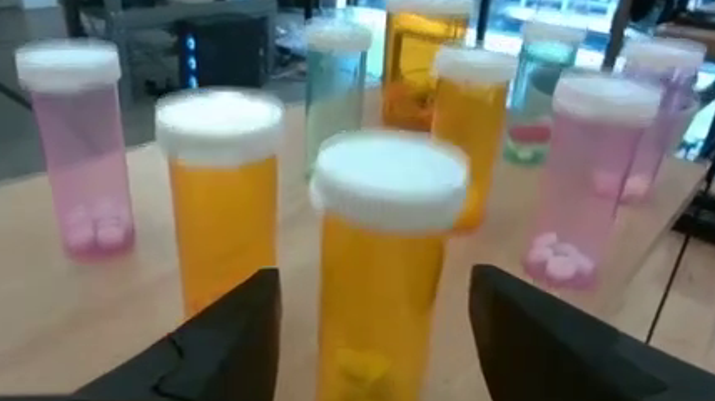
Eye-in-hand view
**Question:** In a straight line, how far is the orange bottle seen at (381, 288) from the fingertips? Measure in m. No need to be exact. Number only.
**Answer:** 0.01

